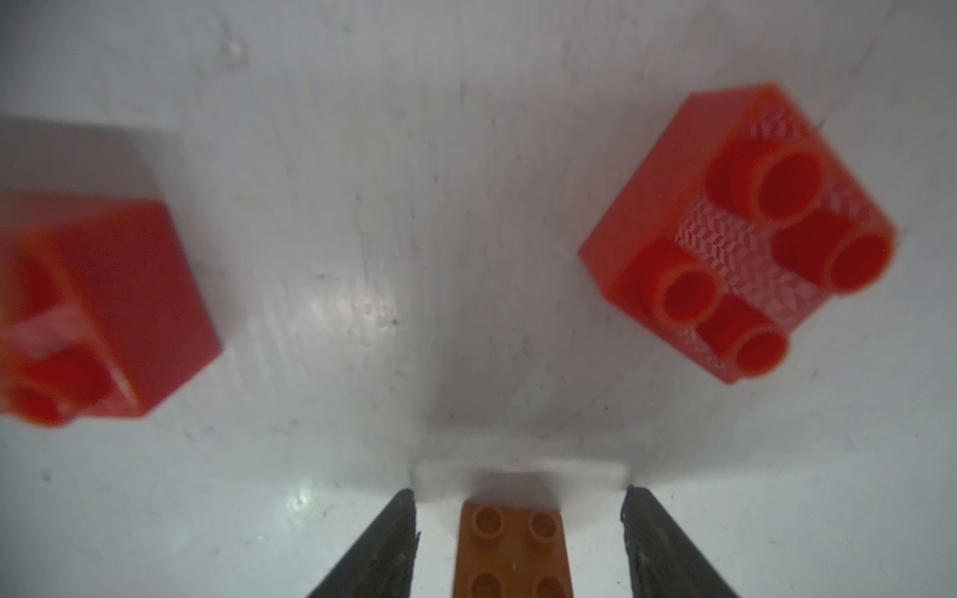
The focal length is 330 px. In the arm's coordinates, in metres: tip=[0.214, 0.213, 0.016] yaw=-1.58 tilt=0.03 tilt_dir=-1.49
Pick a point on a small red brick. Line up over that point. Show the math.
Small red brick: at (740, 233)
Where the gripper would land: (510, 484)
Gap right in the picture ≈ 0.031 m
Gap up in the picture ≈ 0.074 m
Picture right, in the arm's axes = (cos(yaw), sin(yaw)) = (cos(-1.58), sin(-1.58)) = (-0.009, -1.000)
Picture up, in the arm's axes = (-sin(yaw), cos(yaw)) = (1.000, -0.009)
Move = gap right × picture right + gap up × picture up = 0.031 × (-0.009, -1.000) + 0.074 × (1.000, -0.009) = (0.074, -0.032) m
New position = tip + move = (0.214, 0.213) + (0.074, -0.032) = (0.288, 0.181) m
Distance to move = √(0.074² + (-0.032)²) = 0.081 m
Lined up before the move (within 0.02 m)? 0.081 ≥ 0.02, so no
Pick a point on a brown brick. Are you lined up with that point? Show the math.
Brown brick: at (512, 548)
Where the gripper would land: (510, 484)
Gap right in the picture ≈ 0.000 m
Gap up in the picture ≈ -0.008 m
Picture right, in the arm's axes = (cos(yaw), sin(yaw)) = (cos(-1.58), sin(-1.58)) = (-0.009, -1.000)
Picture up, in the arm's axes = (-sin(yaw), cos(yaw)) = (1.000, -0.009)
Move = gap right × picture right + gap up × picture up = 0.000 × (-0.009, -1.000) + (-0.008) × (1.000, -0.009) = (-0.008, 0.000) m
New position = tip + move = (0.214, 0.213) + (-0.008, 0.000) = (0.206, 0.213) m
Distance to move = √((-0.008)² + 0.000²) = 0.008 m
Lined up (within 0.02 m)? 0.008 < 0.02, so yes
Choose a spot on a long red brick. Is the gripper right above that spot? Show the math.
Long red brick: at (103, 311)
Where the gripper would land: (510, 484)
Gap right in the picture ≈ -0.068 m
Gap up in the picture ≈ 0.063 m
Picture right, in the arm's axes = (cos(yaw), sin(yaw)) = (cos(-1.58), sin(-1.58)) = (-0.009, -1.000)
Picture up, in the arm's axes = (-sin(yaw), cos(yaw)) = (1.000, -0.009)
Move = gap right × picture right + gap up × picture up = -0.068 × (-0.009, -1.000) + 0.063 × (1.000, -0.009) = (0.064, 0.067) m
New position = tip + move = (0.214, 0.213) + (0.064, 0.067) = (0.278, 0.280) m
Distance to move = √(0.064² + 0.067²) = 0.093 m
Lined up (within 0.02 m)? 0.093 ≥ 0.02, so no
